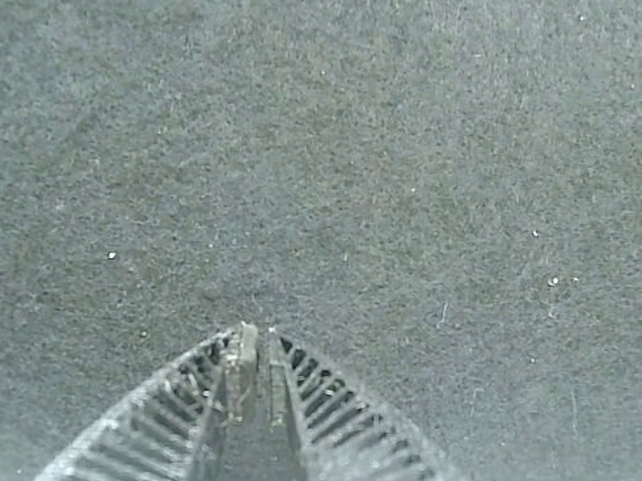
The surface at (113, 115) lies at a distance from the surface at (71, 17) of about 0.028m.
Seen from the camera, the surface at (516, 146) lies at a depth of 0.162m.
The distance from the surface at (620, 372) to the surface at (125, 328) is 0.125m.
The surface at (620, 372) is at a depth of 0.156m.
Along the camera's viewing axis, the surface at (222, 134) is 0.153m out.
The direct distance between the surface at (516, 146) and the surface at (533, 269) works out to 0.033m.
